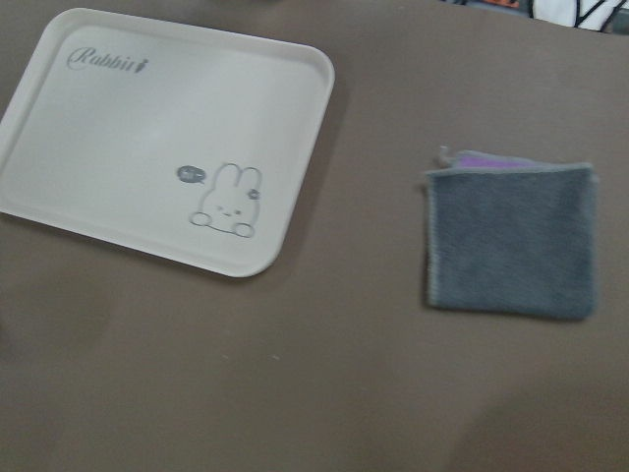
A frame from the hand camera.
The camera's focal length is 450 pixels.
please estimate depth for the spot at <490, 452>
around 33.1 centimeters
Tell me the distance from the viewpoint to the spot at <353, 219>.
around 38.5 centimeters
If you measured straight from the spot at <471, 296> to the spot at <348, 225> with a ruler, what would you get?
around 11.3 centimeters
